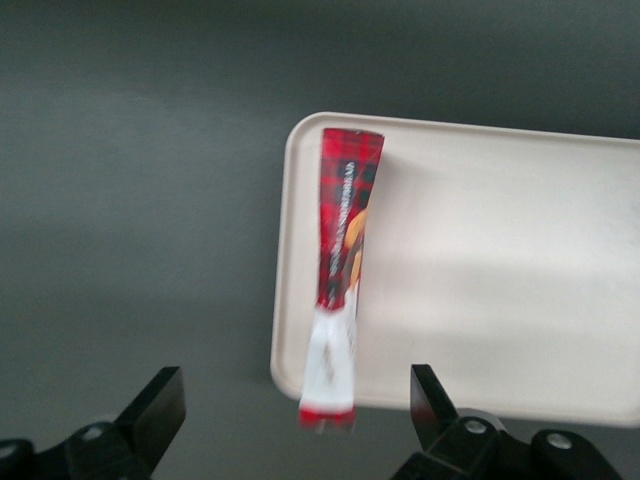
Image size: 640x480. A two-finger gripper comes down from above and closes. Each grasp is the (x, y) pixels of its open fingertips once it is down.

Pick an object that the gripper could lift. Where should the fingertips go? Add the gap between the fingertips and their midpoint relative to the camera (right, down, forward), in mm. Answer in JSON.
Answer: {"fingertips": [[302, 274], [372, 280]], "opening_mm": 52, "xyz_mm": [11, 24, 287]}

